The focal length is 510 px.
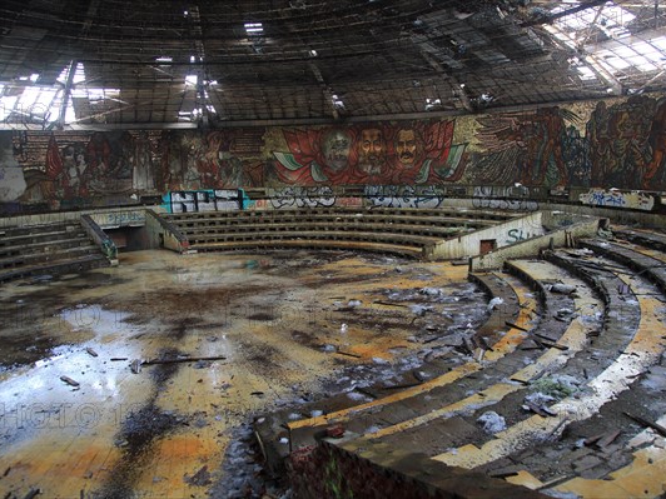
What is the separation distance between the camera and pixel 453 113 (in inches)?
1044

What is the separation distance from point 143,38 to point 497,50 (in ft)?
46.2

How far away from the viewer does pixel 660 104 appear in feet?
61.7

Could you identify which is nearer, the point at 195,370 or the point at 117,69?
the point at 195,370

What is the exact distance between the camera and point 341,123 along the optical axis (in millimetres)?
29343

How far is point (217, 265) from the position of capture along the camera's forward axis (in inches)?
823

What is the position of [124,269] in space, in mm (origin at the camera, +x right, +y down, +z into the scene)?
(-8341, 803, 20511)

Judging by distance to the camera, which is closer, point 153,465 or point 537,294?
point 153,465

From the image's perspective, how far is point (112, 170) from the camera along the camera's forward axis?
27.9 m

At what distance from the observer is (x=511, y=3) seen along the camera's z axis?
1604 cm

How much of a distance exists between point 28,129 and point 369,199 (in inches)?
691

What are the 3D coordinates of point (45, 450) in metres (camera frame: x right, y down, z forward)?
(-3.99, 2.80, 7.15)

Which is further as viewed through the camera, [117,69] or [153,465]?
[117,69]

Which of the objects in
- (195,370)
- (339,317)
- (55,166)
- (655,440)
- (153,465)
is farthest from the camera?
(55,166)

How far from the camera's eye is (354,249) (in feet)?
75.9

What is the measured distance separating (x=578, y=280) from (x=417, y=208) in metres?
13.0

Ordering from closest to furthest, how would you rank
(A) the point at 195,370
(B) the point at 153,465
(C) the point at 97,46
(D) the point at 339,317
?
1. (B) the point at 153,465
2. (A) the point at 195,370
3. (D) the point at 339,317
4. (C) the point at 97,46

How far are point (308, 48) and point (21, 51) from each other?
1100cm

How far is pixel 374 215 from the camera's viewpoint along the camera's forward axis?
2582 cm

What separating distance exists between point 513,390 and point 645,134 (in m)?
16.9

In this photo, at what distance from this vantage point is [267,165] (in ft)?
97.7

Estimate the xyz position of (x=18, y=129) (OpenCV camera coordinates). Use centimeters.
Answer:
(-1539, -588, 2521)

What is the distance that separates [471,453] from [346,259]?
15942mm
